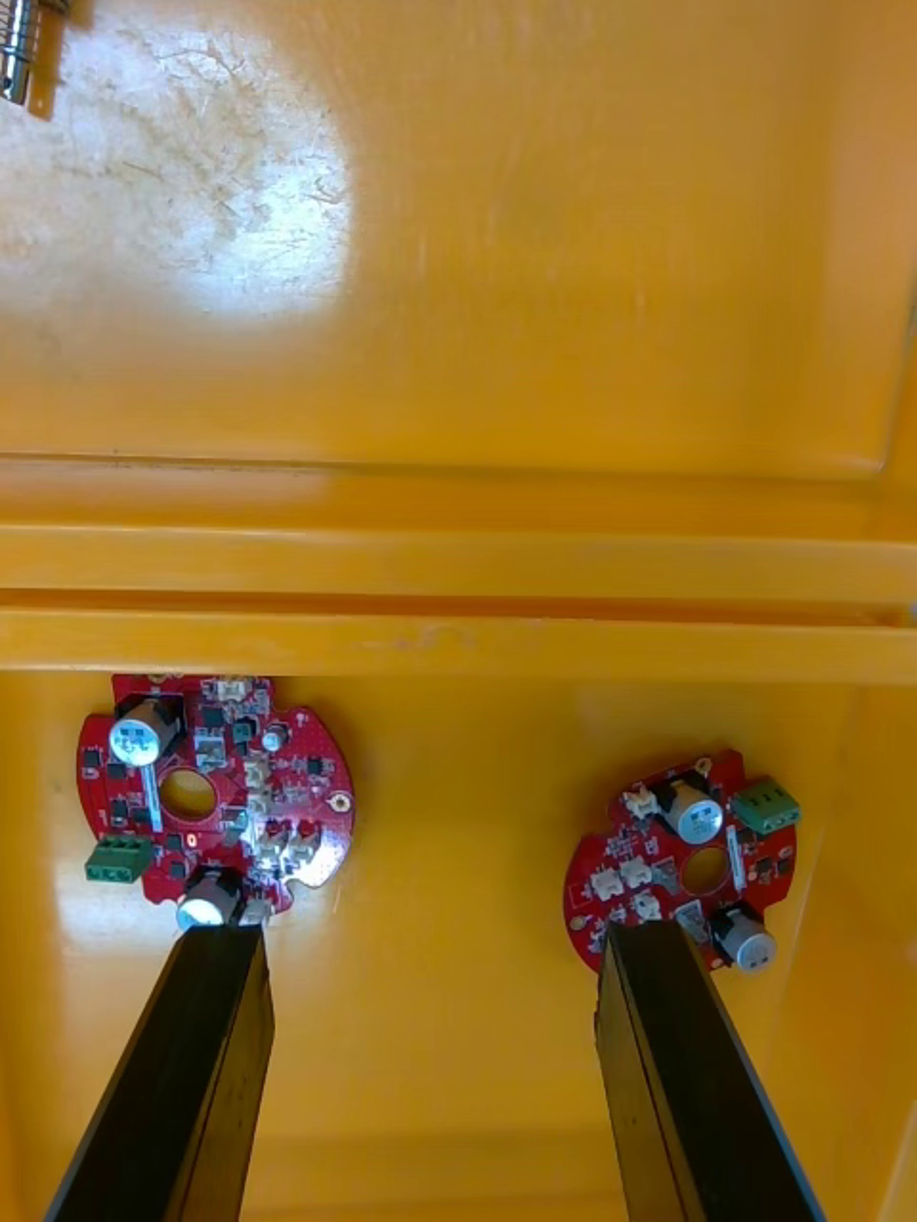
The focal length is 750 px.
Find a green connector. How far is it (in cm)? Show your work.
Location: (113, 860)
Edges: (88, 860), (151, 860)
Apparent size = 151 - 88 = 63 px
Actual size ≈ 1.9 cm
Depth = focal length * actual size / apparent size = 750 * 1.9 / 63 = 22.6 cm
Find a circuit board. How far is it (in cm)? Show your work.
Location: (644, 867)
Edges: (577, 949), (746, 824)
Apparent size = sqrt((746 - 577)^2 + (949 - 824)^2) = 210 px
Actual size ≈ 7.4 cm
Depth = focal length * actual size / apparent size = 750 * 7.4 / 210 = 26.4 cm
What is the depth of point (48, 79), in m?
0.187
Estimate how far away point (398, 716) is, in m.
0.246
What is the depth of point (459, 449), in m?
0.223
